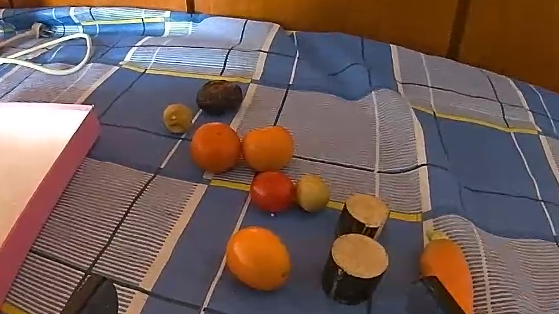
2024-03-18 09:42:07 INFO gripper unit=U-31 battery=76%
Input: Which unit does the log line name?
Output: The log line names unit U-31.
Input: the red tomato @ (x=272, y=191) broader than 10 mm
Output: Yes.
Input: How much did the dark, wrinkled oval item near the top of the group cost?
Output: I can't tell its price from the photo.
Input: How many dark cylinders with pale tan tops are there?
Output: There are two dark cylinders with pale tan tops.
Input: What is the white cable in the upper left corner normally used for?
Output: A cable like that is normally used to carry power or data to a device.
